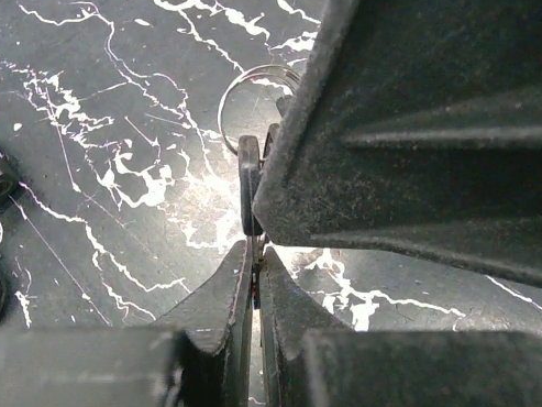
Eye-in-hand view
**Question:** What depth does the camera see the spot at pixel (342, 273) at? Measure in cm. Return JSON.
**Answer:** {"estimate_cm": 22}

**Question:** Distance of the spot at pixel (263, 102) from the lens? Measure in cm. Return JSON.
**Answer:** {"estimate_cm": 25}

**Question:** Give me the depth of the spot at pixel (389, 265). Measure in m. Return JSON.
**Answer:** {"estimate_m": 0.21}

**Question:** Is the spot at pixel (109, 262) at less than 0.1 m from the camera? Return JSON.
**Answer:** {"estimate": false}

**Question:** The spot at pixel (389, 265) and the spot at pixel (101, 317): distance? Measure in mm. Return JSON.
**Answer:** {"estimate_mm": 149}

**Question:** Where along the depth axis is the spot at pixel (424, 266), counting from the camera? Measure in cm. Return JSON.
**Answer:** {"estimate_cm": 21}

